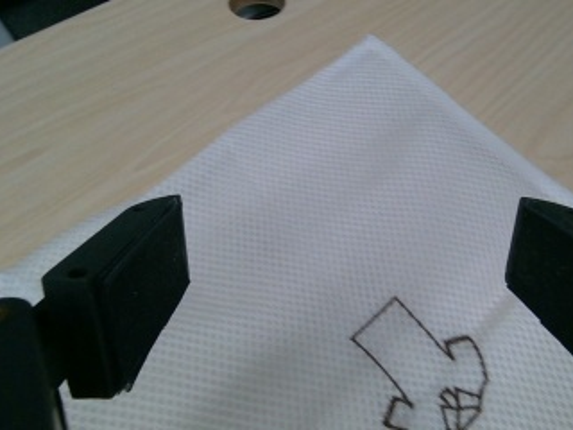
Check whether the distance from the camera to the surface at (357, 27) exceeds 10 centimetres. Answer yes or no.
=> yes
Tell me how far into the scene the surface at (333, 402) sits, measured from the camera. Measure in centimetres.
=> about 18.7 centimetres
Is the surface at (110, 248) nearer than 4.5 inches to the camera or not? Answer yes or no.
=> yes
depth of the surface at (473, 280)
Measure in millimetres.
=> about 211 millimetres
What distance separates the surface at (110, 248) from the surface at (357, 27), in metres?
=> about 0.310 metres
